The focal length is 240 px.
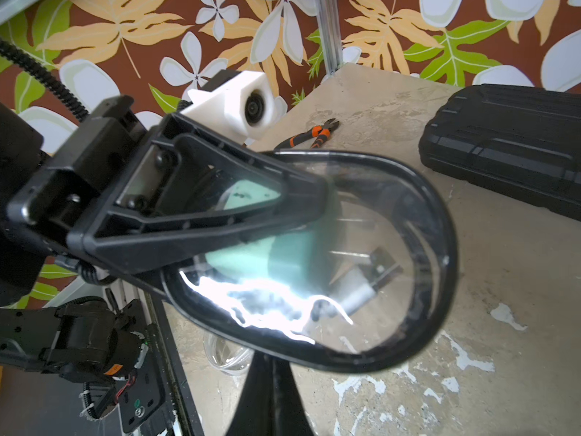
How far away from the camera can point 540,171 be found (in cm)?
32.0

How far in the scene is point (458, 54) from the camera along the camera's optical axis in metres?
0.500

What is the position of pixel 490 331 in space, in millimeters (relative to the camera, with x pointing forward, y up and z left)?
(303, -121, -225)

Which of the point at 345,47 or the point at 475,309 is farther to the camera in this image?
the point at 345,47

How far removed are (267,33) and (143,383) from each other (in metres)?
0.713

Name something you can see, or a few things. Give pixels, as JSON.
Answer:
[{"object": "black-rimmed oval case", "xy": [392, 265]}, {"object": "teal plug", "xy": [293, 260]}]

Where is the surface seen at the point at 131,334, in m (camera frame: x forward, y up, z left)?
(0.396, -0.187, 0.274)

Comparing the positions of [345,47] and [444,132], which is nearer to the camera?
[444,132]

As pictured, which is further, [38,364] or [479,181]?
[479,181]

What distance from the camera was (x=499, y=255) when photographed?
0.341 m

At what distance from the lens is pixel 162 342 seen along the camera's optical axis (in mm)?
412

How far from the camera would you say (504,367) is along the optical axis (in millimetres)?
284

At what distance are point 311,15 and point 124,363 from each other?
80.9cm

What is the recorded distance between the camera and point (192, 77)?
51.7 cm

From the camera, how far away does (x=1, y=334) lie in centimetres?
24.8

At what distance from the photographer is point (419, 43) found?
540 mm

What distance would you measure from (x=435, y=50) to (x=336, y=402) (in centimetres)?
61.6

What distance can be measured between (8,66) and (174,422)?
56.7cm
